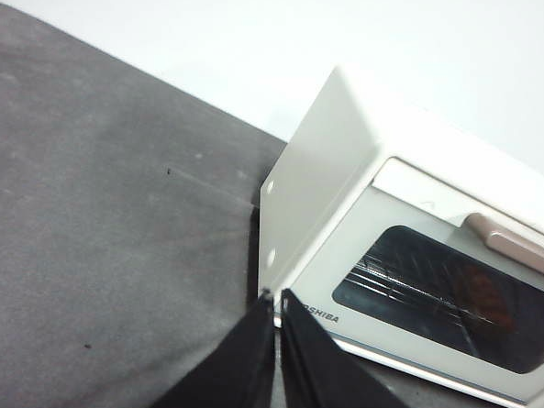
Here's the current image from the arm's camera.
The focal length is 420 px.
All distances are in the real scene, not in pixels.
distance from pixel [172, 6] to pixel [220, 301] is roughly 46.3 cm
The real-world distance between pixel [86, 165] and pixel [191, 243] is approximately 13.2 cm.
Looking through the camera, pixel [181, 316] is about 33.4 cm away.
